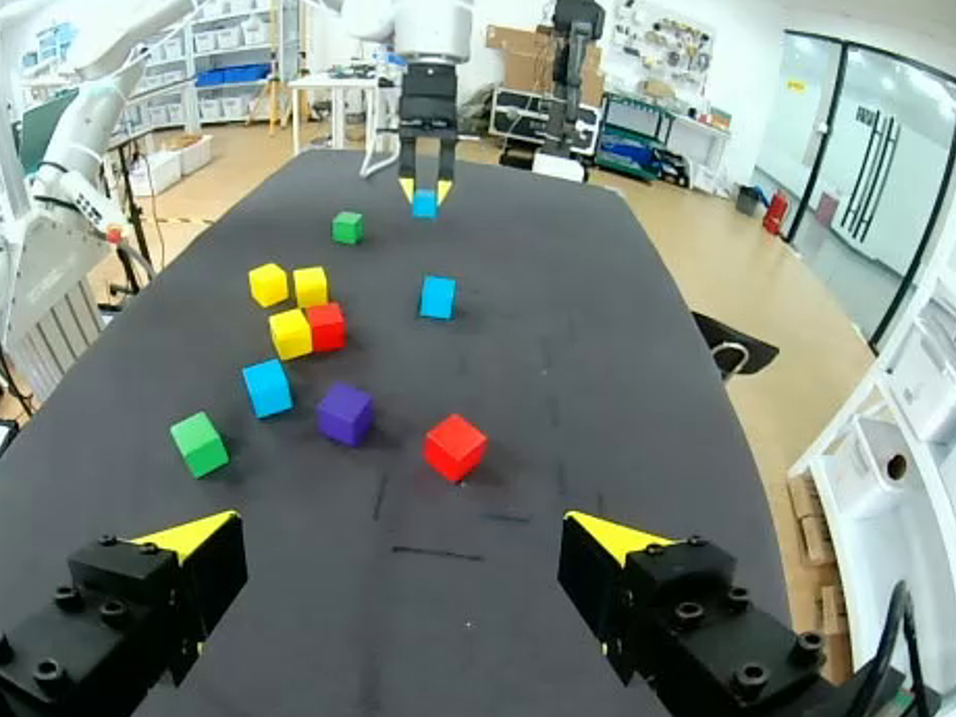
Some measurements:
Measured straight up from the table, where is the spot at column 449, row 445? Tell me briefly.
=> Its height is 2.4 centimeters.
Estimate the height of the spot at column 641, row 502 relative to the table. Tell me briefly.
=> Its height is 0.0 centimeters.
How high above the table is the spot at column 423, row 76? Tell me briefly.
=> Its height is 20.9 centimeters.
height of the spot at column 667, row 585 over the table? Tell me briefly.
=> Its height is 19.2 centimeters.
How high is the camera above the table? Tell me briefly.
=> The camera is at 26.1 centimeters.
